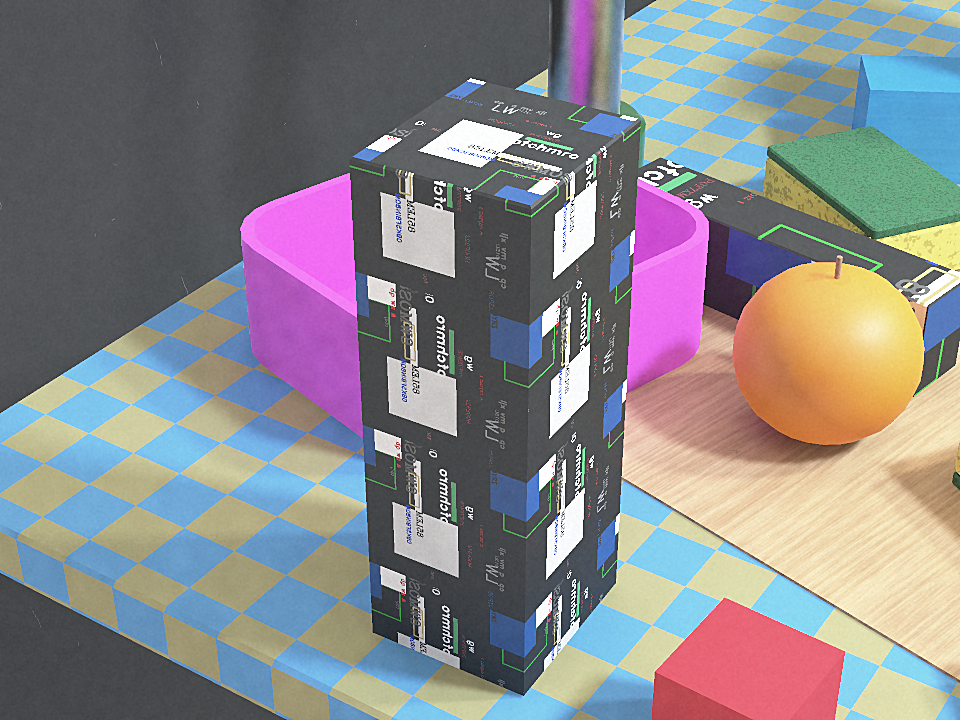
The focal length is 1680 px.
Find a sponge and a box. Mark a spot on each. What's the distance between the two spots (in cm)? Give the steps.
Sponge: pixel (869, 191), depth: about 86.1 cm
Box: pixel (494, 372), depth: about 53.9 cm
Offset across the image: about 21.5 cm
Depth offset = 86.1 - 53.9 = 32.2 cm
Total distance = sqrt(offset across the image^2 + depth offset^2) = sqrt(21.5^2 + 32.2^2) = 38.7 cm
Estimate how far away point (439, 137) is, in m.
0.54
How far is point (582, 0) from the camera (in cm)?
88.7
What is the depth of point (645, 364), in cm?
77.0
